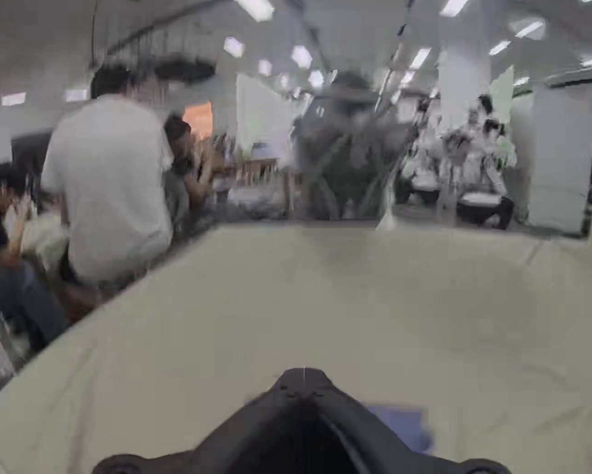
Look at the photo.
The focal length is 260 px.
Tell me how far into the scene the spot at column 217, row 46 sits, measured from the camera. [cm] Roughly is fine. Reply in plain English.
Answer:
570 centimeters.
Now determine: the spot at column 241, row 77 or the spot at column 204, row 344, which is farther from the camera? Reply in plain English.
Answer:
The spot at column 241, row 77, by depth.
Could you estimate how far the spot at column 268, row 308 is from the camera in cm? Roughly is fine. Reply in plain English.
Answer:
The depth is 55 centimeters.
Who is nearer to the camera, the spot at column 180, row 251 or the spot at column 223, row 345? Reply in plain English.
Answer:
Looks like the spot at column 223, row 345.
